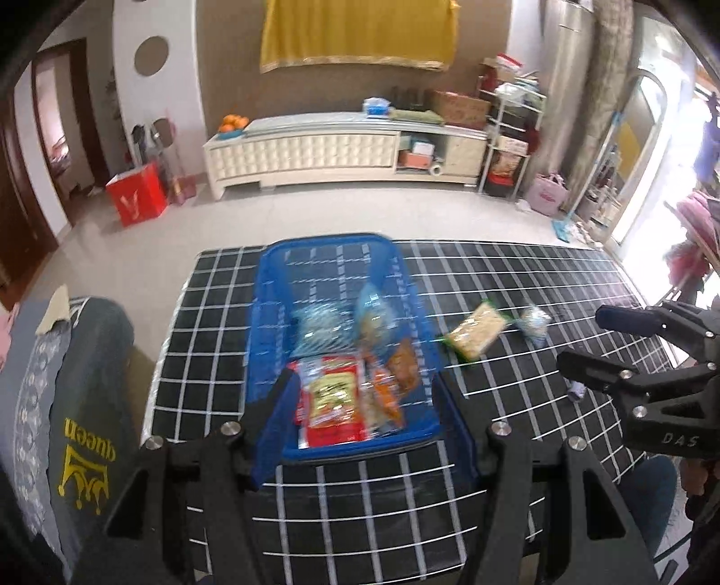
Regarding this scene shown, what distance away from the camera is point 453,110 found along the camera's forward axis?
126.2 cm

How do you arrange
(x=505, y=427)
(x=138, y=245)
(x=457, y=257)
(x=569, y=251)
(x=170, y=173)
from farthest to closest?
(x=170, y=173) > (x=138, y=245) > (x=569, y=251) > (x=457, y=257) > (x=505, y=427)

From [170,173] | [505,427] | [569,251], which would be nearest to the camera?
[505,427]

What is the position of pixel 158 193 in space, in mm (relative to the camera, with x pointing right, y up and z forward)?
(-1299, 682, 1282)

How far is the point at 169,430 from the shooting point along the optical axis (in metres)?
0.270

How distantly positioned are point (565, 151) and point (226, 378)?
7.264 ft

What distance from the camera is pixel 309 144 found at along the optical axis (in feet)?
4.215

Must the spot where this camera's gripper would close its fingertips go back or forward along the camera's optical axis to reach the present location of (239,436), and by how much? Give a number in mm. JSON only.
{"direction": "back", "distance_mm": 62}

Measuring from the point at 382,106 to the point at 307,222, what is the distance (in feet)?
2.550

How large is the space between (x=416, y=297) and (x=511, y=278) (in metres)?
0.316

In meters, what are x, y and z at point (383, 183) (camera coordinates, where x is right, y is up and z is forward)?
(0.118, 0.714, 1.563)

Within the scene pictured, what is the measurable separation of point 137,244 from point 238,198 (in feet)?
2.241

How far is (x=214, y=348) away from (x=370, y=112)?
4.745 feet

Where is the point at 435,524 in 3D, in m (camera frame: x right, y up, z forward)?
(0.080, -0.249, 0.227)

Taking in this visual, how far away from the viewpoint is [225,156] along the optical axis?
1236mm

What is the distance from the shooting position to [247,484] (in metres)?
0.059

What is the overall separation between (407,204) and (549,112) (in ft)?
3.941

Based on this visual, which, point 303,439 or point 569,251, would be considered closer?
point 303,439

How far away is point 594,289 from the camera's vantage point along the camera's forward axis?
19.26 inches

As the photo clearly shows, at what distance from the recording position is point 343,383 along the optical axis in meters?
0.308

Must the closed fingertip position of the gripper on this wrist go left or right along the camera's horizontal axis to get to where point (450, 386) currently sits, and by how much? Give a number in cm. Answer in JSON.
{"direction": "right", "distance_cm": 3.3}

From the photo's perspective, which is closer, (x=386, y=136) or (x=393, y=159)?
(x=386, y=136)

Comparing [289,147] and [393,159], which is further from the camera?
[393,159]

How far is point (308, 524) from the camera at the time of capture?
22.3 cm

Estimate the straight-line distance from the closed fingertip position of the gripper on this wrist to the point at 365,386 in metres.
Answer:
0.197

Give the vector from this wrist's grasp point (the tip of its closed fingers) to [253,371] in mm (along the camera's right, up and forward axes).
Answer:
(-94, -24, 86)

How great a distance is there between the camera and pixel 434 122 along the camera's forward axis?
1.278 meters
